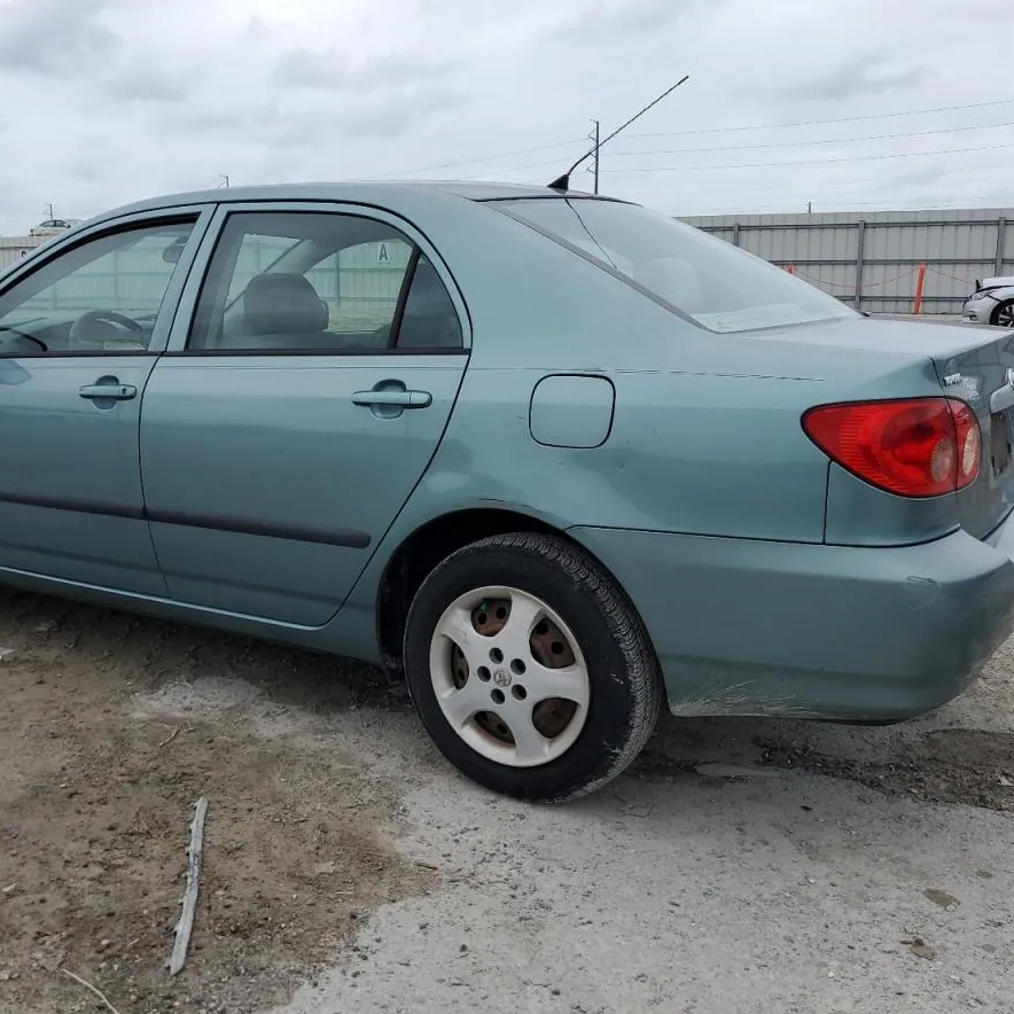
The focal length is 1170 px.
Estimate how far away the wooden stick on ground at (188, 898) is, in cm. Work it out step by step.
Edge pixels: (204, 798), (175, 975)
Actual span: about 38.2 cm
Apparent span = sqrt((204 - 175)^2 + (975 - 798)^2) = 179 px
Depth = focal length * actual span / apparent span = 1170 * 38.2 / 179 = 249.7 cm
